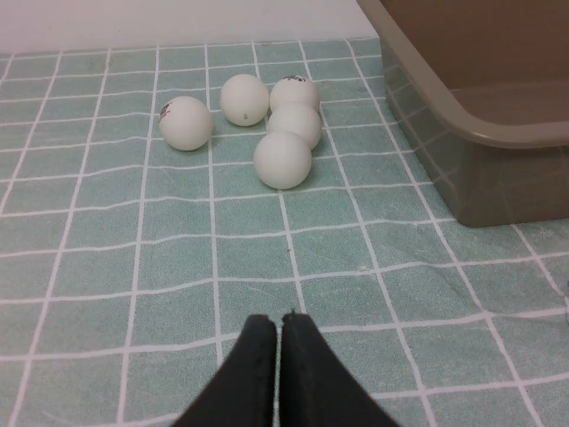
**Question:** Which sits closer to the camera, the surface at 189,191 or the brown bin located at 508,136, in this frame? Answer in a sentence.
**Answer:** Between the surface at 189,191 and the brown bin located at 508,136, the lens is nearest to the brown bin located at 508,136.

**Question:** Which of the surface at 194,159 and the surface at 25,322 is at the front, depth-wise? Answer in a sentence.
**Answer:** For the surface at 194,159 versus the surface at 25,322, closer to the camera is the surface at 25,322.

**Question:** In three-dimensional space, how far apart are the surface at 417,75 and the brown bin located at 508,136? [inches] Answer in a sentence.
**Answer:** Between the surface at 417,75 and the brown bin located at 508,136, the distance is 2.6 in.

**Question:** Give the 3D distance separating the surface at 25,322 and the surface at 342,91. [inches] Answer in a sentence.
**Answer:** The straight-line distance between the surface at 25,322 and the surface at 342,91 is 12.5 in.

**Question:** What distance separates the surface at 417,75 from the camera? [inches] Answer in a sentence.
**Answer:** The camera sees the surface at 417,75 at a depth of 12.0 in.

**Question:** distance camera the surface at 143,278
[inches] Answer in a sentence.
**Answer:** The range from the camera to the surface at 143,278 is 12.0 in.

